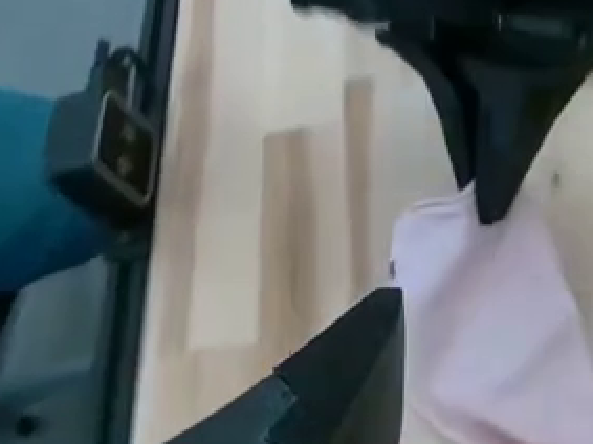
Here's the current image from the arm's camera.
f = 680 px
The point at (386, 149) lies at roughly 33.5 cm from the camera.
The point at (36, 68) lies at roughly 173.3 cm from the camera.
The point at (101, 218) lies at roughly 34.8 cm from the camera.
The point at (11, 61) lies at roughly 176.9 cm from the camera.
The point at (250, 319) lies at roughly 31.7 cm from the camera.
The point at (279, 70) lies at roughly 37.7 cm from the camera.
